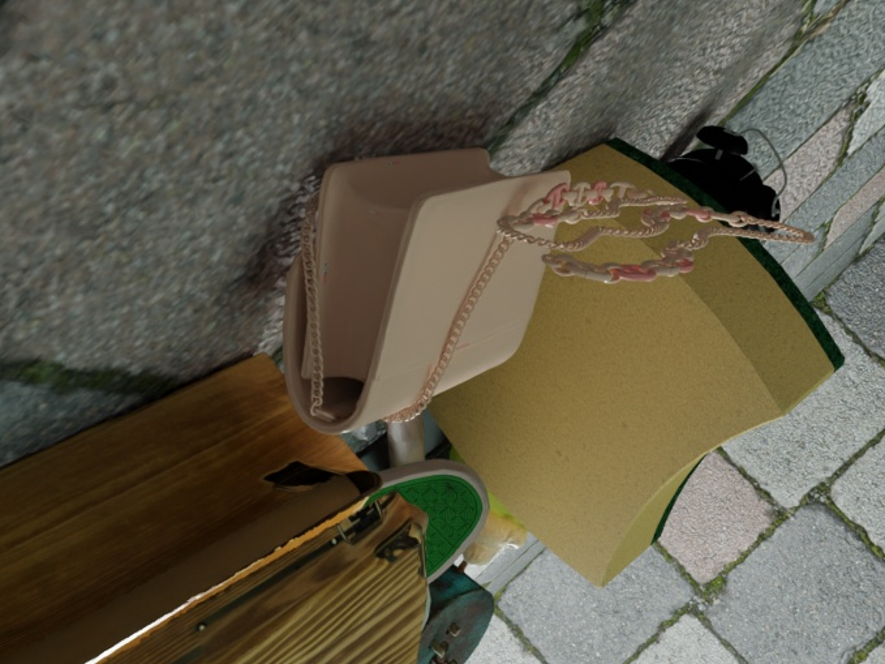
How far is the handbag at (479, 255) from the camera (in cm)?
51.9
